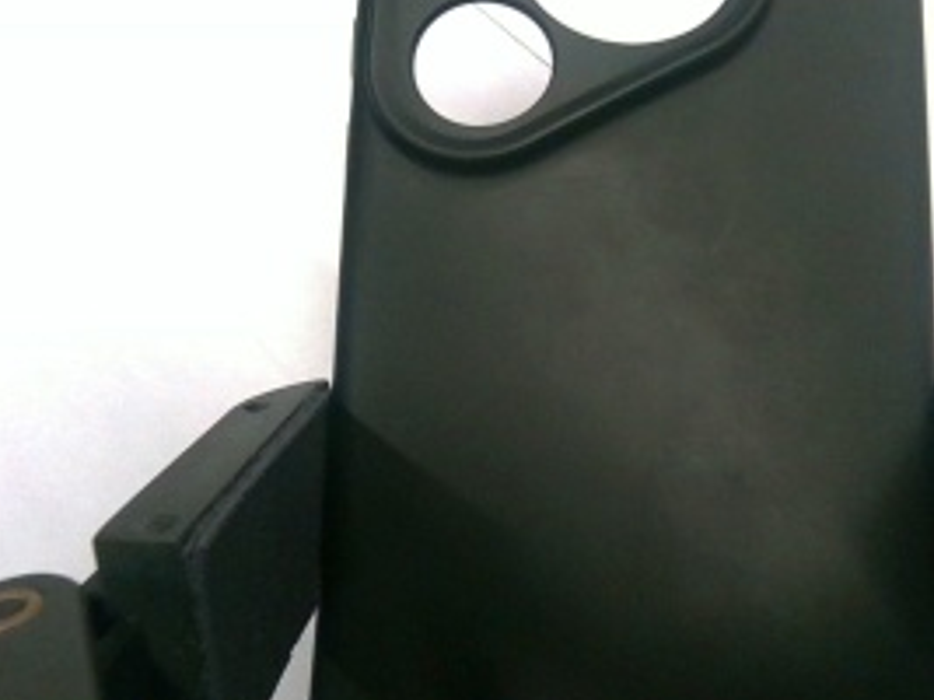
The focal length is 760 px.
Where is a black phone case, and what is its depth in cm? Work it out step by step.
Pixel: (634, 624)
Opposite edges: (337, 388), (932, 388)
Size in pixels = 932 − 337 = 595 px
Real size ≈ 6.6 cm
Distance from the camera = focal length × real size / size in pixels = 760 × 6.6 / 595 = 8.4 cm
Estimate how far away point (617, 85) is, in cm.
8.6
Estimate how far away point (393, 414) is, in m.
0.082
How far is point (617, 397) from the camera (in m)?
0.082
